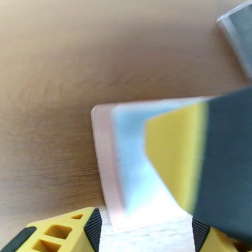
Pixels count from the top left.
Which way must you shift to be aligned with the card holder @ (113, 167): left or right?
Left.
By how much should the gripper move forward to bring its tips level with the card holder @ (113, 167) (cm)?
Something like 5.2 cm.
